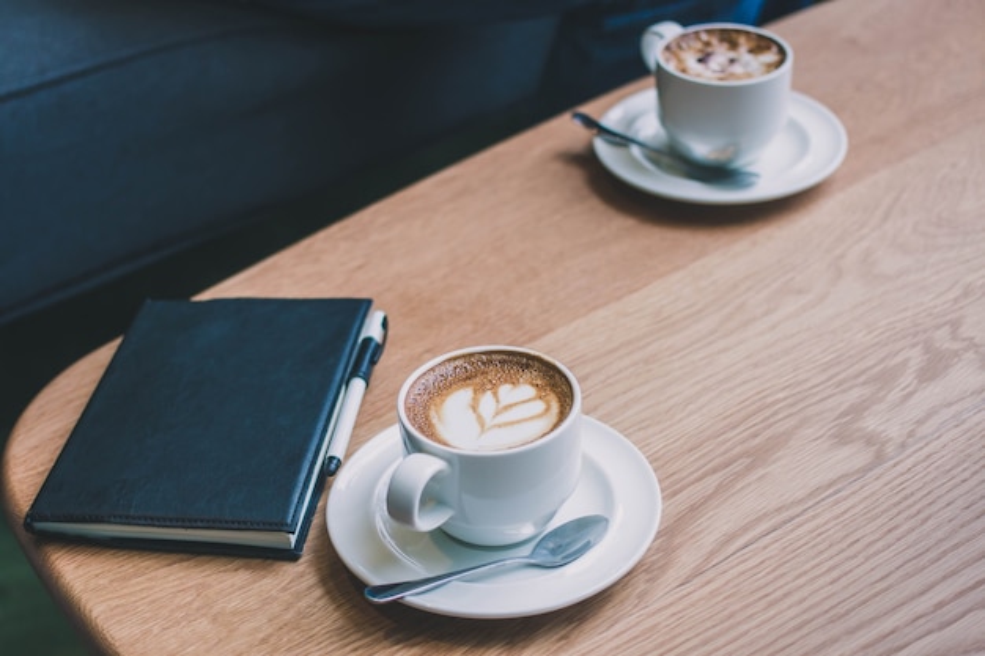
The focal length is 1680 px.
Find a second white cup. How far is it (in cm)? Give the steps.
Pixel: (719, 88)
Endpoints: (656, 24), (770, 140)
Size in the image = √((770 - 656)² + (140 - 24)²) = 163 px
Actual size ≈ 9.9 cm
Distance from the camera = focal length · actual size / size in the image = 1680 · 9.9 / 163 = 102.0 cm
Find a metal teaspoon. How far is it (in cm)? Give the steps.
Pixel: (542, 556)
Endpoints: (372, 600), (608, 527)
Size in the image = √((608 - 372)² + (600 - 527)²) = 247 px
Actual size ≈ 11.1 cm
Distance from the camera = focal length · actual size / size in the image = 1680 · 11.1 / 247 = 75.5 cm
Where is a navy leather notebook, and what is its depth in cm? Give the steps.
Pixel: (208, 428)
Endpoints: (35, 532), (368, 309)
Size in the image = √((368 - 35)² + (532 - 309)²) = 401 px
Actual size ≈ 20.1 cm
Distance from the camera = focal length · actual size / size in the image = 1680 · 20.1 / 401 = 84.2 cm
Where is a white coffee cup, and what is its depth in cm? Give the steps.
Pixel: (490, 449)
Endpoints: (427, 530), (548, 357)
Size in the image = √((548 - 427)² + (530 - 357)²) = 211 px
Actual size ≈ 9.4 cm
Distance from the camera = focal length · actual size / size in the image = 1680 · 9.4 / 211 = 74.8 cm
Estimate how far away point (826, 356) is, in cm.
87.9
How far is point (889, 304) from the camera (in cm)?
91.3
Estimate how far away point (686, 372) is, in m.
0.880
